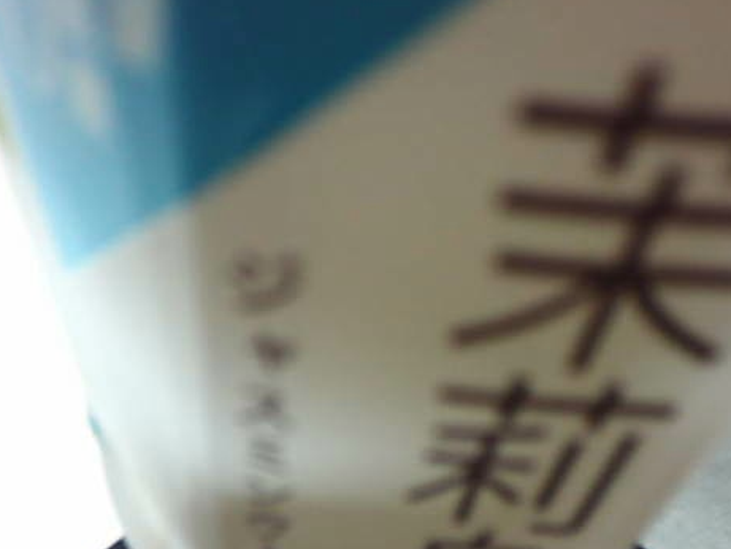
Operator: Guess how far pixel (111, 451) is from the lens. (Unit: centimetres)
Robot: 6.7 cm.
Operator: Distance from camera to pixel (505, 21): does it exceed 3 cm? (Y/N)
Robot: Y.
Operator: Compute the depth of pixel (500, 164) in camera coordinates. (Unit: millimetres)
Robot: 44 mm.
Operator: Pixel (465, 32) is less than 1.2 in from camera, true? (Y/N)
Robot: N.
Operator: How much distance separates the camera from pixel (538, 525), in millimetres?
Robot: 61 mm.
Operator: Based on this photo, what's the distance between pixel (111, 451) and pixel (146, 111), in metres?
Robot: 0.035 m.
